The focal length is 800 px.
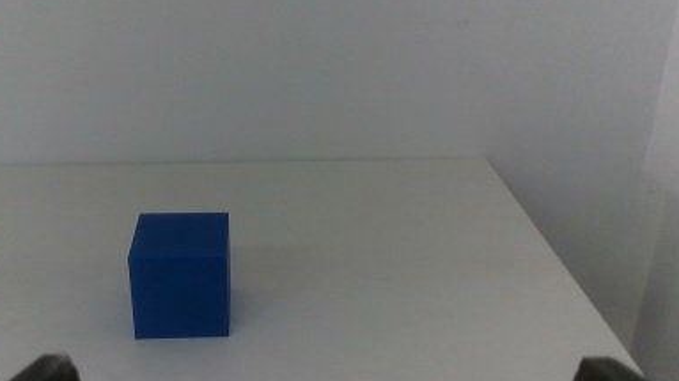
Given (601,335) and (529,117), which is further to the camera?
(529,117)

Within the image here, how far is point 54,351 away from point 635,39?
49.9 centimetres

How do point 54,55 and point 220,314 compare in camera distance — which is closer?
point 220,314

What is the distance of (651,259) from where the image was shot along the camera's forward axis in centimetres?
68.7

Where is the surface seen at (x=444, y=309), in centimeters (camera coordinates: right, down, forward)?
(5.9, 6.7, 45.9)

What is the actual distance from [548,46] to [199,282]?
37.5 centimetres

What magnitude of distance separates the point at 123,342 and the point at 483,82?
370 mm

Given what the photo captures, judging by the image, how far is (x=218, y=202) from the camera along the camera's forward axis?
1.909 ft

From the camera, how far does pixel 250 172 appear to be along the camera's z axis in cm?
63.5

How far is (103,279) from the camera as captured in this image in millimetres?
477

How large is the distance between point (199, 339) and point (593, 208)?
0.42 meters

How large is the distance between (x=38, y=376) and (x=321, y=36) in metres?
0.54

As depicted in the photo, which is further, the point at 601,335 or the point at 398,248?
the point at 398,248

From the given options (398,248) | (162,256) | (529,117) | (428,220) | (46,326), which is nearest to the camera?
(162,256)

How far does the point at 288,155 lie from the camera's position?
2.161 feet

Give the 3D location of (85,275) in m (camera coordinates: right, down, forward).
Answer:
(-0.154, 0.052, 0.478)

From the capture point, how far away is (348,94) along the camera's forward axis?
25.38 inches

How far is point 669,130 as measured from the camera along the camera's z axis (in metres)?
0.66

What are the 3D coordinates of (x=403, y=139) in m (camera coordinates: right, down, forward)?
(0.052, -0.042, 0.665)

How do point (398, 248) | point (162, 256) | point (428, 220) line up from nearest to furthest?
point (162, 256) → point (398, 248) → point (428, 220)

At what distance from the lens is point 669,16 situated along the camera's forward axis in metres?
0.65

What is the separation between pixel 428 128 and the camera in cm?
66.4

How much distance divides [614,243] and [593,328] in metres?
0.30
